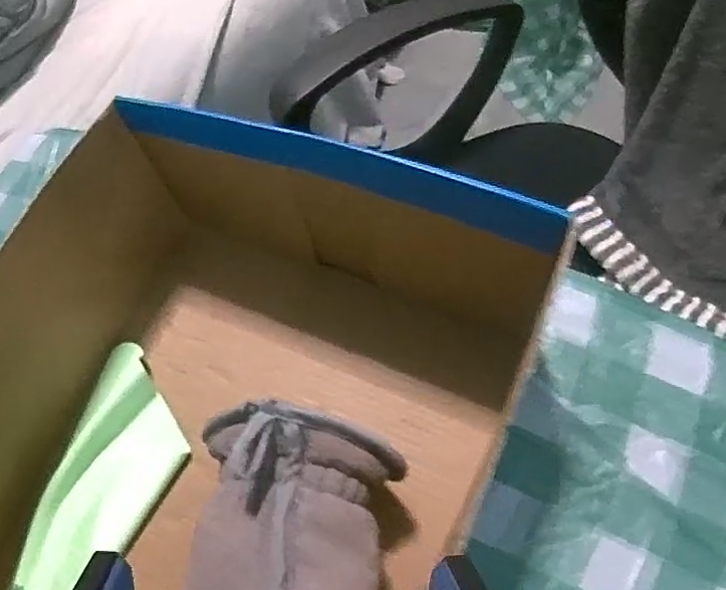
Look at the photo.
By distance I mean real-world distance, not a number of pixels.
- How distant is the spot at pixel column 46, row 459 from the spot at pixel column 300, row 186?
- 21.1 cm.
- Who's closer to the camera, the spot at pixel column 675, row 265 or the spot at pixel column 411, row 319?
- The spot at pixel column 411, row 319.
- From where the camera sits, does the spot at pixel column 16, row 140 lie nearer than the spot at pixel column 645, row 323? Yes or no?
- No.
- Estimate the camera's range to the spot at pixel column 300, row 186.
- 29.0 cm.
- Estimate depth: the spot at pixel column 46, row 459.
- 31.5 cm.
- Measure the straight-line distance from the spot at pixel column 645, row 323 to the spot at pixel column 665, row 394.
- 4.2 cm.
